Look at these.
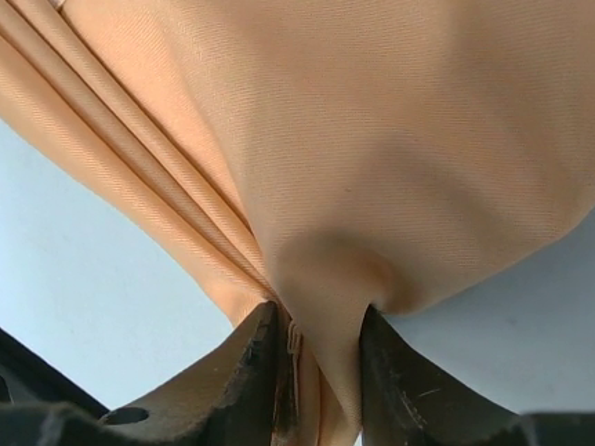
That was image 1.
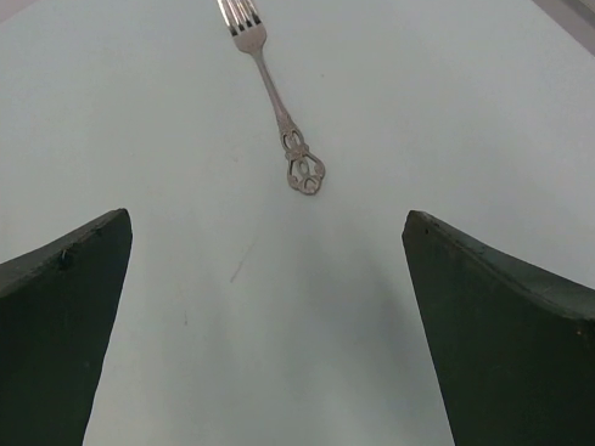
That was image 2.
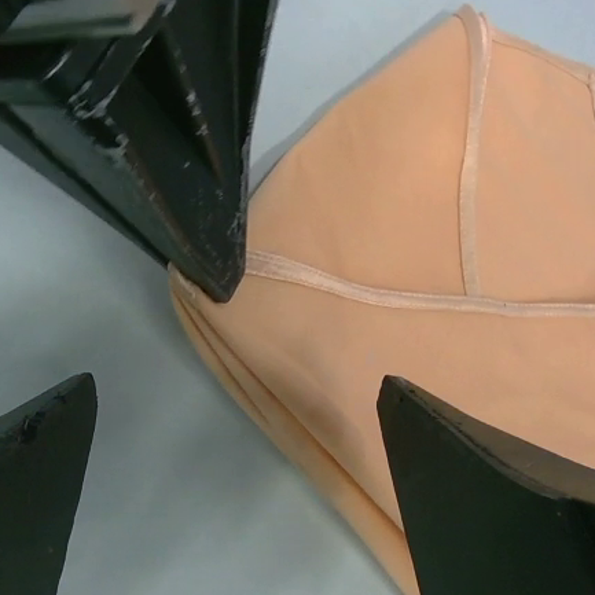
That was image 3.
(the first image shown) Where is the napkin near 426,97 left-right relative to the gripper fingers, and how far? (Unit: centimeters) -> 2.2 cm to the right, roughly.
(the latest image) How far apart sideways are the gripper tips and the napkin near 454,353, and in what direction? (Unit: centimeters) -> About 9.7 cm to the right.
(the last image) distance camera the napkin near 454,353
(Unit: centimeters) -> Close to 24.0 cm.
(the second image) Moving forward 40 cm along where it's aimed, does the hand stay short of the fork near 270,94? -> Nope.
